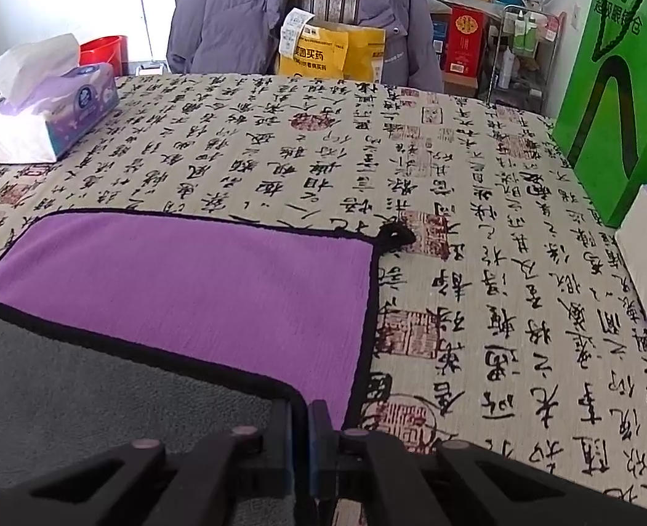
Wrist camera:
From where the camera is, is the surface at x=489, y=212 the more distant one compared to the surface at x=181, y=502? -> Yes.
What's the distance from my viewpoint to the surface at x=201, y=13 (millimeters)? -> 864
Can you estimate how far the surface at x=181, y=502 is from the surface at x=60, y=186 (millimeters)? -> 407
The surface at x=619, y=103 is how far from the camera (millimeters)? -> 325
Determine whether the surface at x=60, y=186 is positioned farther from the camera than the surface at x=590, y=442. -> Yes.
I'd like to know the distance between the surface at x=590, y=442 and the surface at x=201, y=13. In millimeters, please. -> 1002
